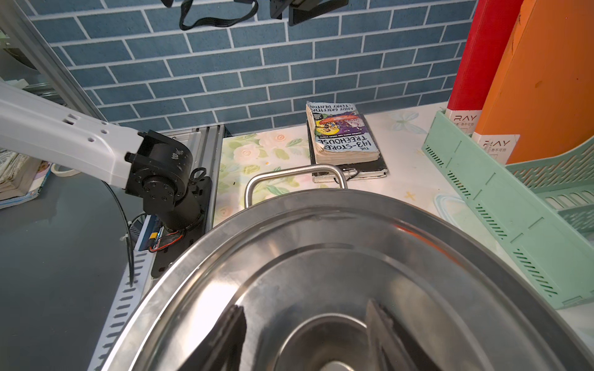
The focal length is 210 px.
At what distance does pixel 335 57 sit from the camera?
1.735 feet

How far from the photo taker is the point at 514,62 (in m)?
0.286

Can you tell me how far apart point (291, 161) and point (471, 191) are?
0.352 meters

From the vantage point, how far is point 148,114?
1.835 ft

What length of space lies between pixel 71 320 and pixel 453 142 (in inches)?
26.47

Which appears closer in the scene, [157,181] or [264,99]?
[157,181]

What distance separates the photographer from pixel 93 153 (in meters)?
0.243

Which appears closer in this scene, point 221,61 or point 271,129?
point 221,61

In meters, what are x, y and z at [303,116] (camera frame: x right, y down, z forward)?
(0.010, -0.210, 0.623)

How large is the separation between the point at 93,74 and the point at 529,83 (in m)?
0.831

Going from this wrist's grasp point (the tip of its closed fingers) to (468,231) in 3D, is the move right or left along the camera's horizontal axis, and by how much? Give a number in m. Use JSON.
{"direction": "right", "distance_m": 0.283}

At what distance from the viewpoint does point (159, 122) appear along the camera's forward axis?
1.893ft

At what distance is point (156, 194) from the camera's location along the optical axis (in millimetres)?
287

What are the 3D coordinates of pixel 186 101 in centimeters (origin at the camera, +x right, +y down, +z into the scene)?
(-29.7, -22.1, 54.6)

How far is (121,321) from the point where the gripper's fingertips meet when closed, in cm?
34.0

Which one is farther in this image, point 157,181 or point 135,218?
point 135,218

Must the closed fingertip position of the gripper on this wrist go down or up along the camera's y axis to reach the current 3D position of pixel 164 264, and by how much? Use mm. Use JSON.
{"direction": "down", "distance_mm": 56}

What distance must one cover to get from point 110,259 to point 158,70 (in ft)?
1.305

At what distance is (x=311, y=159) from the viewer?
1.535 feet

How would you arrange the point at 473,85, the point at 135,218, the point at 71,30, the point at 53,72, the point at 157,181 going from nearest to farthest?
the point at 157,181 → the point at 473,85 → the point at 135,218 → the point at 71,30 → the point at 53,72

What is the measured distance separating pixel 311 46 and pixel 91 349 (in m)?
0.646

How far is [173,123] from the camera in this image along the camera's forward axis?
583 mm

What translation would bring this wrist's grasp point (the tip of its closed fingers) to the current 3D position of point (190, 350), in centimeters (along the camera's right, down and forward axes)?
(-6.1, 3.1, 1.9)

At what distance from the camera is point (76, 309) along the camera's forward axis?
306 mm

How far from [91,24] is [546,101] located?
2.655 ft

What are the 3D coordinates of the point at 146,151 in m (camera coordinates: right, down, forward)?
(-0.202, -0.050, 0.275)

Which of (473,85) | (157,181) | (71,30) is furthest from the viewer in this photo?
(71,30)
